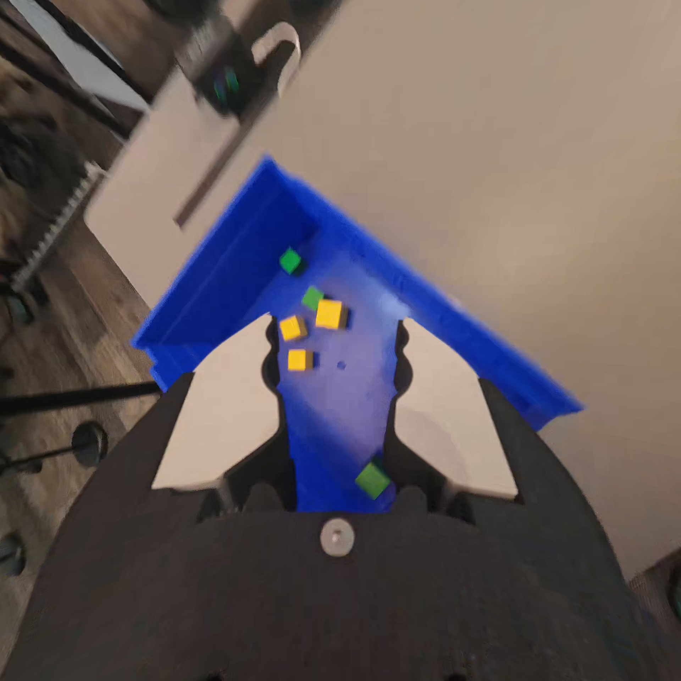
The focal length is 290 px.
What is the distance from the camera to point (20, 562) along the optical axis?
65.78 inches

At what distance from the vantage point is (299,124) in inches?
13.35

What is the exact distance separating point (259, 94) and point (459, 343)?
1.277 ft

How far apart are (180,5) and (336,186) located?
1.059m

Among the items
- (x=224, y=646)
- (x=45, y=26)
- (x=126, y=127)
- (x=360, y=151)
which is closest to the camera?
(x=224, y=646)

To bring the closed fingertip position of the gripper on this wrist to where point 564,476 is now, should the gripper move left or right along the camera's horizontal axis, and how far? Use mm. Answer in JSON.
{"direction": "right", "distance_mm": 51}

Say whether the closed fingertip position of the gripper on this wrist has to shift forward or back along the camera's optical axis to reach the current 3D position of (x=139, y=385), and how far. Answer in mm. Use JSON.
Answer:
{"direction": "forward", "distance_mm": 857}

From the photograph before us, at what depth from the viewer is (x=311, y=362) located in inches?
12.18

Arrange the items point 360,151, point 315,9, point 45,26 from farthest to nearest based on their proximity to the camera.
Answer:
point 45,26 > point 315,9 > point 360,151

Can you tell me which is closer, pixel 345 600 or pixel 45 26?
pixel 345 600

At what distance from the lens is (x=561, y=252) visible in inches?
9.85

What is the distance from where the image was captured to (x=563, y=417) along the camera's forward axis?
0.245m

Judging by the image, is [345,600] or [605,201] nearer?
[345,600]

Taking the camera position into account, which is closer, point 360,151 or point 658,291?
point 658,291

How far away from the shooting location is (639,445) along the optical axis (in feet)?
0.749

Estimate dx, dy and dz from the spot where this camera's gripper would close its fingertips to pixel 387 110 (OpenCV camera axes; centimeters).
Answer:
(5.1, -23.7, 16.2)

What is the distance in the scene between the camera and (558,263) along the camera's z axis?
0.251m

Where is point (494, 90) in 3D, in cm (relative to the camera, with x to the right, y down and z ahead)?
(14.8, -23.9, 27.3)

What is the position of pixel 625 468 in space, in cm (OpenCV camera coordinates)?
(23.0, 10.3, 23.1)

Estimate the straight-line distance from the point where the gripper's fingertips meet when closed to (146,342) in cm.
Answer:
22.6

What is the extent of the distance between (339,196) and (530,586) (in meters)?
0.341

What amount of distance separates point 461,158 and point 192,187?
0.337m

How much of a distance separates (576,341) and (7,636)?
10.537 ft

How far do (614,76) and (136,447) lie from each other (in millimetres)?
416

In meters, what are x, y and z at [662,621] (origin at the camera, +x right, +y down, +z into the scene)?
(0.873, 0.762, 0.775)

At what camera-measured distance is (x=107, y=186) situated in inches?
17.29

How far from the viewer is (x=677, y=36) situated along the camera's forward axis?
231 mm
